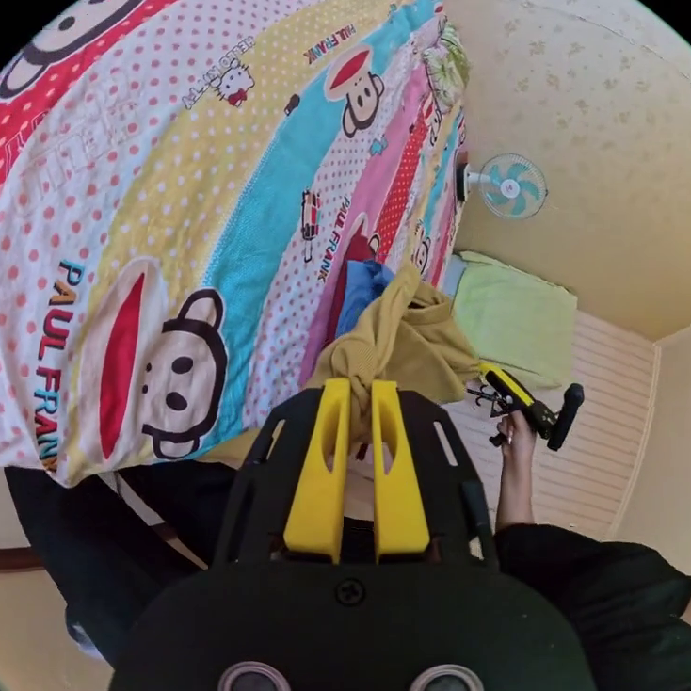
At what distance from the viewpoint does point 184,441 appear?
272 millimetres

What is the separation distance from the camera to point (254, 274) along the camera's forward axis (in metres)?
0.34

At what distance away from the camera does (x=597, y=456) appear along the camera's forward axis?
1784mm

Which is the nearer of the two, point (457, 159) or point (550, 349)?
point (457, 159)

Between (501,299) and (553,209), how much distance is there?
94.9cm

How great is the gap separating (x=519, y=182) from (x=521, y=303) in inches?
51.52

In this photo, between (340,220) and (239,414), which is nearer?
(239,414)

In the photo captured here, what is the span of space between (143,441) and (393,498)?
28.3 centimetres

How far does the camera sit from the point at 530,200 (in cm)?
113.4

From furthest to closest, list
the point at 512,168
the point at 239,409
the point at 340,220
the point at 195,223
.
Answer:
the point at 512,168 > the point at 340,220 > the point at 239,409 > the point at 195,223

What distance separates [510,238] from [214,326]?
2.37m

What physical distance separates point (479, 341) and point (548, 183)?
1383mm

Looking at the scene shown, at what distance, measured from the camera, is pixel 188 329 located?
0.860 ft

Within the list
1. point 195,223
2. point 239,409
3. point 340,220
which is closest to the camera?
point 195,223

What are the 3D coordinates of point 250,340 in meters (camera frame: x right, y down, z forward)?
(-0.130, -0.009, 0.356)

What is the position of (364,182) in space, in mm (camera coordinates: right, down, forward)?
(36, -352, 519)

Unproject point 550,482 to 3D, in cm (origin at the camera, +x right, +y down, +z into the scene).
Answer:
(204.2, 129.2, 190.2)

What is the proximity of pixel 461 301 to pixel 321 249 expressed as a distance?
2.07 meters

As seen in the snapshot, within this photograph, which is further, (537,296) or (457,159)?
(537,296)

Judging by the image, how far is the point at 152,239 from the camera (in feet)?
0.66

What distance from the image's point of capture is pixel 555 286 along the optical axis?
2062 mm

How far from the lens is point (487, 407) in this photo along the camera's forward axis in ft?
7.65

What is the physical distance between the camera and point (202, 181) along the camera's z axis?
0.752ft
